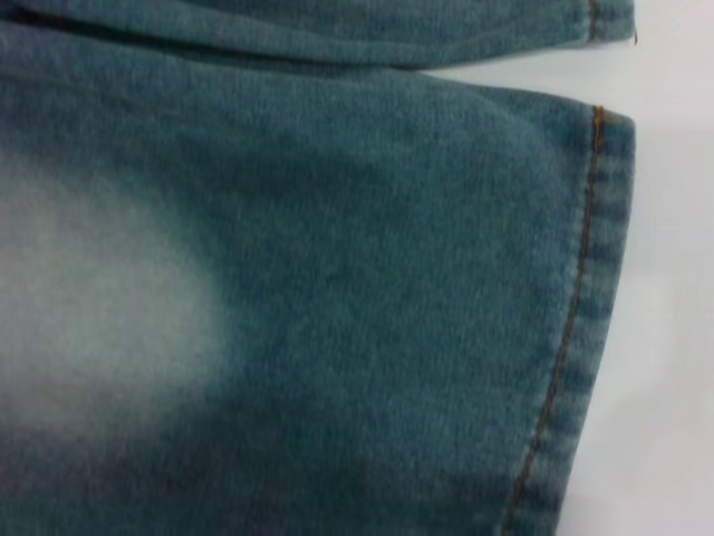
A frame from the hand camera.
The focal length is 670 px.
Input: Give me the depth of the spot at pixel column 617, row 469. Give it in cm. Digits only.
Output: 22.7
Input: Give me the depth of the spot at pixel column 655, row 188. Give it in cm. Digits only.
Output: 24.8
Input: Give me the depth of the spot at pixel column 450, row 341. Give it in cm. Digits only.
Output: 23.6
